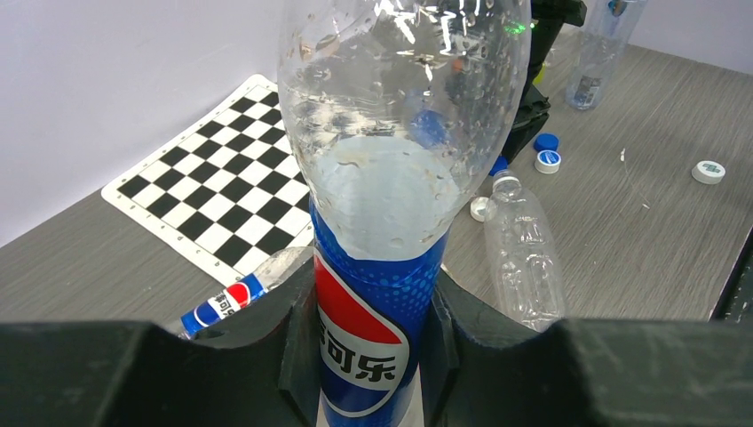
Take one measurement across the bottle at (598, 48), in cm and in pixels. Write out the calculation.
Physical size ≈ 5.3 cm
Edge pixels: (582, 41), (619, 58)
Apparent size = sqrt((619 - 582)^2 + (58 - 41)^2) = 41 px
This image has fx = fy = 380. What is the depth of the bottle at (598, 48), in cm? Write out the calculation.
Depth = focal length * physical size / apparent size = 380 * 5.3 / 41 = 49.1 cm
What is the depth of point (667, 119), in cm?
54.2
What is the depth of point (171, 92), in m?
0.61
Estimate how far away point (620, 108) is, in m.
0.57
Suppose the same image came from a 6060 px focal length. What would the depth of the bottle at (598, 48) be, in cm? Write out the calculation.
Depth = focal length * physical size / apparent size = 6060 * 5.3 / 41 = 783.4 cm
